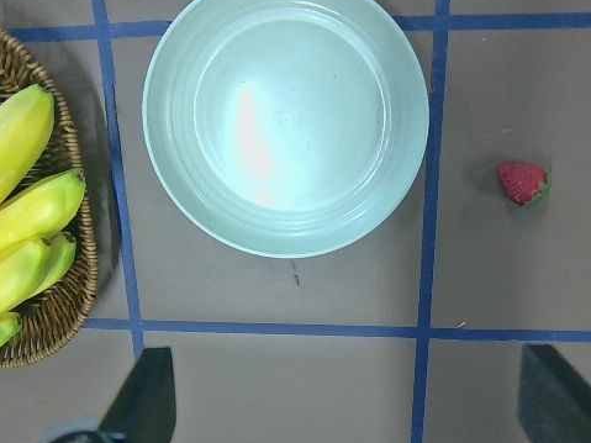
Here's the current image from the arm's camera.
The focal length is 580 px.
Suppose someone pokes the red strawberry at (523,179) so it slides left in the picture; does it go toward the centre or away from the centre of the frame?
Toward the centre.
To get farther from the red strawberry at (523,179), which way should the gripper slide sideways in the camera's view, left or right?
Left.
